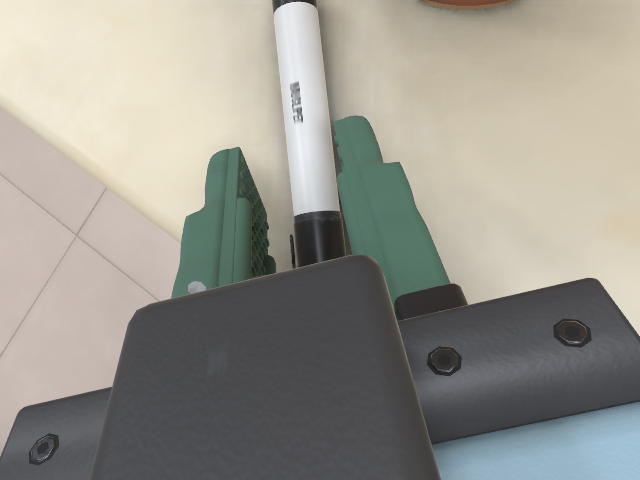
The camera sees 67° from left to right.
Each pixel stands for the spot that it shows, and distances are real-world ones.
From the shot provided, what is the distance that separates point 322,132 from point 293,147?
12 mm

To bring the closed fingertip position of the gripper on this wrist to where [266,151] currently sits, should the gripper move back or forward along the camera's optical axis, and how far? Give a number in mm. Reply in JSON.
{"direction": "forward", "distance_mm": 37}

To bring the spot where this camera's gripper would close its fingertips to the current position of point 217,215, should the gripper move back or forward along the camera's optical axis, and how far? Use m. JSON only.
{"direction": "back", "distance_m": 0.034}

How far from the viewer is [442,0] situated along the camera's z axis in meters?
0.17

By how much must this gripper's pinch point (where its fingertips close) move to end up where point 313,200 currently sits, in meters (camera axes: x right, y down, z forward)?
(0.005, 0.009, 0.013)

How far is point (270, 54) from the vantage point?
19.6 centimetres

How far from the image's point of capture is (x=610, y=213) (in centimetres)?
16.5

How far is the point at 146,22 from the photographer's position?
20.9cm

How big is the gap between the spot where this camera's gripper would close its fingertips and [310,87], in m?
0.04

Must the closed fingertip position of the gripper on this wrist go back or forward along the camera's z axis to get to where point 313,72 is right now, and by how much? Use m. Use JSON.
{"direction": "forward", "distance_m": 0.019}

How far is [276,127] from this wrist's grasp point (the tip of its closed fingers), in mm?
44

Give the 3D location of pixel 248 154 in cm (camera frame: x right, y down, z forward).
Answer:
(-2.9, -3.4, 19.5)

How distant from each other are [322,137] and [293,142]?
1.1 centimetres

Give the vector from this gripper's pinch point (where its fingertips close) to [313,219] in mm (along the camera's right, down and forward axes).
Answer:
(5, 15, 12)

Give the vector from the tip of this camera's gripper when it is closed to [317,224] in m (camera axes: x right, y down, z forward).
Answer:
(0.006, 0.017, 0.012)

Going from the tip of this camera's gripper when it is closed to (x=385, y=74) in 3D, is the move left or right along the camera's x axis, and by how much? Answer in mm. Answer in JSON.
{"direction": "right", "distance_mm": 32}

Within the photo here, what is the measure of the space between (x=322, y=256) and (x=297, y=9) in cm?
9.1

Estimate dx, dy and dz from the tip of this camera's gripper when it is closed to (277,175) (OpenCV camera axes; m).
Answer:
(-0.010, -0.003, 0.035)

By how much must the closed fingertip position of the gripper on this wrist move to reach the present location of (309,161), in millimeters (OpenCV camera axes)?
(3, -5, 15)

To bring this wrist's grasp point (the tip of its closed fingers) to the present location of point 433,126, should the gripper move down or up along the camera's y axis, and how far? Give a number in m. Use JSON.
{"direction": "up", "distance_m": 0.019}
